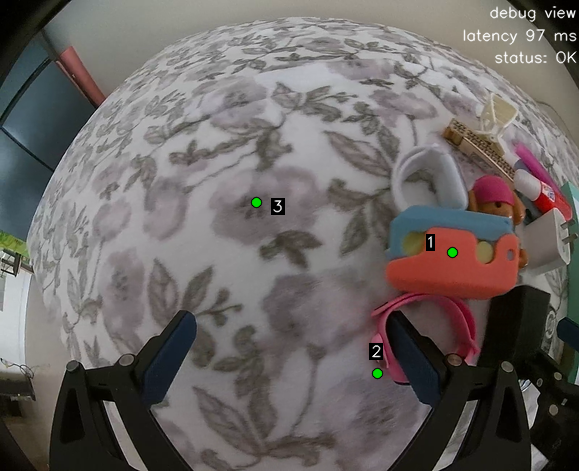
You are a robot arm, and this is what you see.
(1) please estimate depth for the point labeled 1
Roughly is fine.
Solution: 3 inches.
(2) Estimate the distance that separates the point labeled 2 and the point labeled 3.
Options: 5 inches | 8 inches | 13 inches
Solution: 5 inches
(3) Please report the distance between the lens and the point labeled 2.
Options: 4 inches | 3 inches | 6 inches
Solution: 4 inches
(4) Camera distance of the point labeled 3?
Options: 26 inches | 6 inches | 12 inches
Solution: 6 inches
